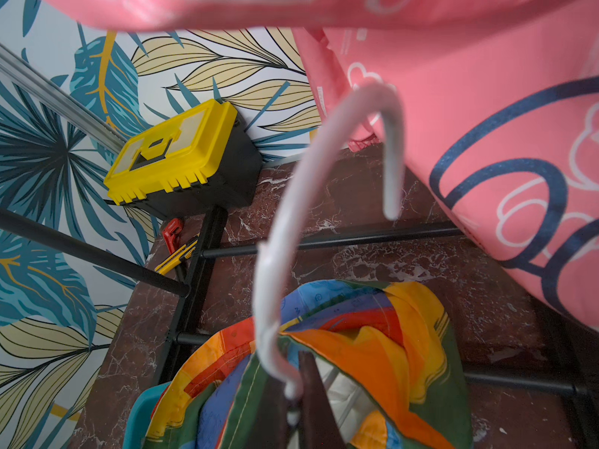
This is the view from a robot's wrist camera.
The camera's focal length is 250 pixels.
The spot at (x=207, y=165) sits 460 mm from the camera.
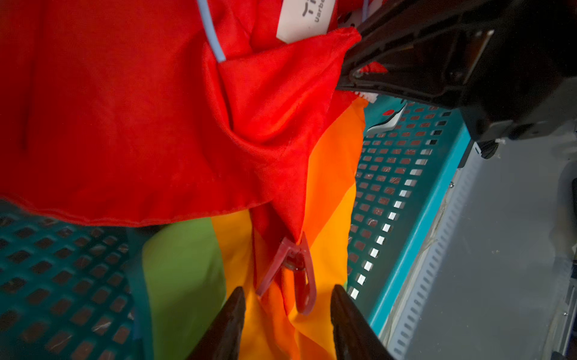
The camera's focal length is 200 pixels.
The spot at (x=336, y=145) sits 132 mm from the camera.
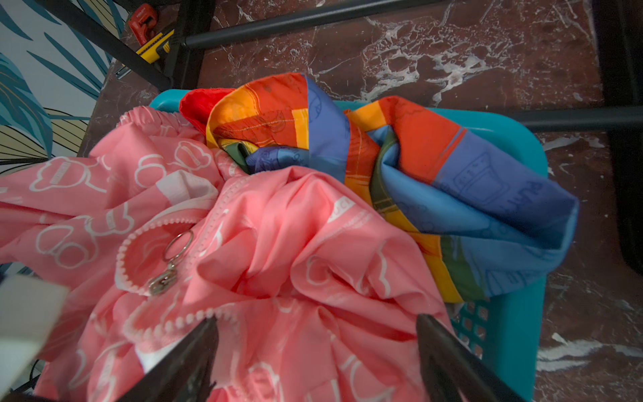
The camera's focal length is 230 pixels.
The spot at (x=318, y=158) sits 159 mm from the camera.
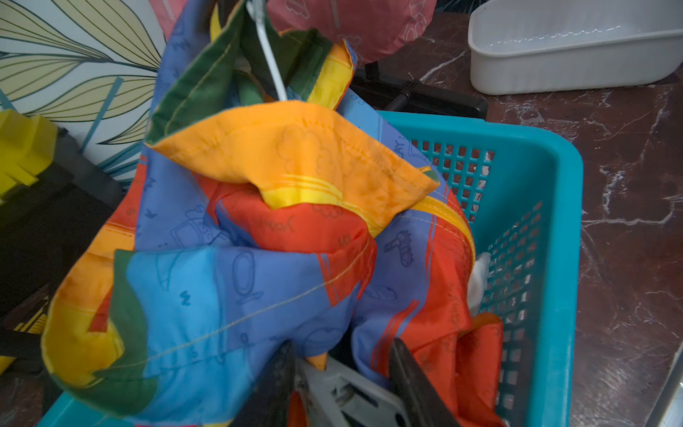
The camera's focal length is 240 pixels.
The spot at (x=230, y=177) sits 105 mm from the camera.
